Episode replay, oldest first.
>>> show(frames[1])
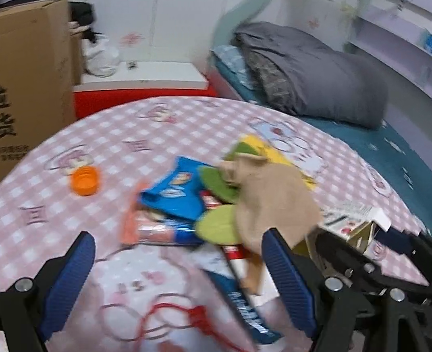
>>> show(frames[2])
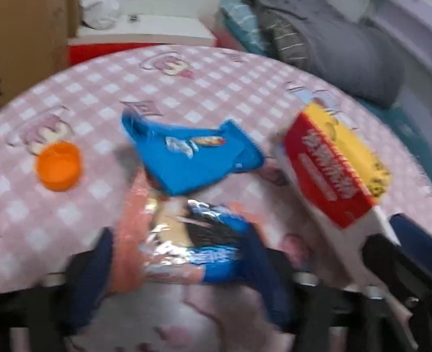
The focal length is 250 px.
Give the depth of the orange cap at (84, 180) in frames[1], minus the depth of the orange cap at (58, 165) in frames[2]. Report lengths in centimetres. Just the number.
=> 8.7
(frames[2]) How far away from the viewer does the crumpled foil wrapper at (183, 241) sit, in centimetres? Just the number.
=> 10.8
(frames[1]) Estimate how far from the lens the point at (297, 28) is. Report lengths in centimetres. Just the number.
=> 143.5
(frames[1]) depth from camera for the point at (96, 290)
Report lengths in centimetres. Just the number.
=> 15.3
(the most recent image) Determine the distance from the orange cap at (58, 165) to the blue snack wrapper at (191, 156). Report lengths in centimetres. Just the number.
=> 7.9
